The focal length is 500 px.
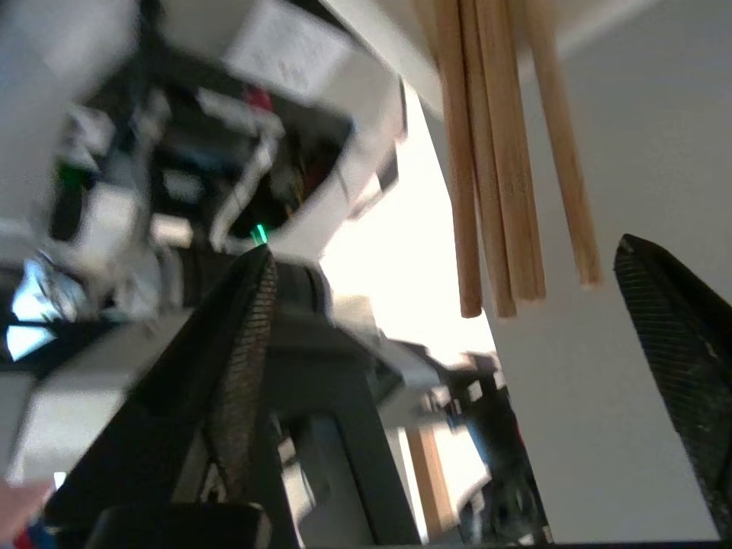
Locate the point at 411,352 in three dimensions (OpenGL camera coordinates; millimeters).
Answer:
(49, -85, -538)

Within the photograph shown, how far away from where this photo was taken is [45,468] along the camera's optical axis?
0.386 m

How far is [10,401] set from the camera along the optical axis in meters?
0.334

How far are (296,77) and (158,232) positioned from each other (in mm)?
325

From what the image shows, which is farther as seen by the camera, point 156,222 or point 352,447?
point 156,222

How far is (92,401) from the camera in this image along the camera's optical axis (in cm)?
34.8

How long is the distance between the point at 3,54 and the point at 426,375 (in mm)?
525

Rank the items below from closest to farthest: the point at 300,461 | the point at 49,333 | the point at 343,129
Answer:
the point at 49,333
the point at 300,461
the point at 343,129

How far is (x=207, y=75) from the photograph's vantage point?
0.551m

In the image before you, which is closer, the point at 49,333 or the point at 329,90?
the point at 49,333

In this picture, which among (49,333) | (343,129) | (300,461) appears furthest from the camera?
(343,129)

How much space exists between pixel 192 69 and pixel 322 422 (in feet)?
1.283

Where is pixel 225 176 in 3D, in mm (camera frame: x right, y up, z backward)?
(-207, 144, -749)

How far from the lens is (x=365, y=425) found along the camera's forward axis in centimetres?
43.5

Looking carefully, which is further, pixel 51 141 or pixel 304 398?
pixel 51 141

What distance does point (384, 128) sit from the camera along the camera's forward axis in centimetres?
67.0

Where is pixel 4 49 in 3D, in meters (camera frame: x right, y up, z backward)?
(-0.346, 0.216, -0.502)

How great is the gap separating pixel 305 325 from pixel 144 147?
1.220 feet

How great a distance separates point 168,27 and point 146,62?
50 mm

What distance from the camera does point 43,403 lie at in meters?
0.329

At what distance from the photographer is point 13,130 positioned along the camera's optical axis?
0.568 m

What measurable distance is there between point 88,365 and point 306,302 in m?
0.224

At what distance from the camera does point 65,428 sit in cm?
35.7
